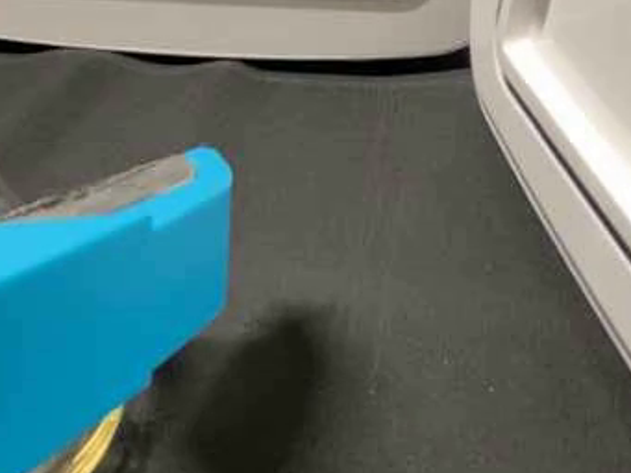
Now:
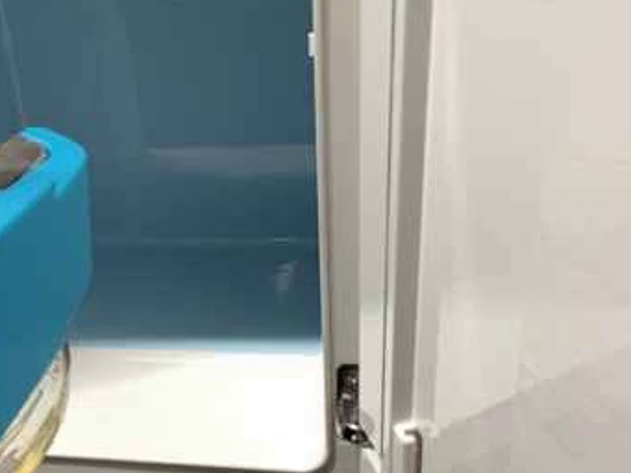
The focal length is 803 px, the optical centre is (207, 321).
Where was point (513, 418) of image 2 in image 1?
out of view
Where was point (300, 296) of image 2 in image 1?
out of view
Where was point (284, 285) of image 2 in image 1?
out of view
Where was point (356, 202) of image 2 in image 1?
out of view
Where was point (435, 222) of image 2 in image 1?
out of view
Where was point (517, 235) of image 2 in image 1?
out of view
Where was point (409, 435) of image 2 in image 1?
out of view
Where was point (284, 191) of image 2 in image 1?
out of view
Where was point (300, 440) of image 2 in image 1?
out of view
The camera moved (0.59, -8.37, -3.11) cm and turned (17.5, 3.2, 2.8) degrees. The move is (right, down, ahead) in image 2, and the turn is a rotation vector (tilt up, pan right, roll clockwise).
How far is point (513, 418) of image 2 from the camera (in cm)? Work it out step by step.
Same point in image 1: out of view, so can't triangulate
Depth by eye ~ 18.3 cm
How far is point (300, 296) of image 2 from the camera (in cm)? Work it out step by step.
Same point in image 1: out of view, so can't triangulate
Depth by eye ~ 43.5 cm
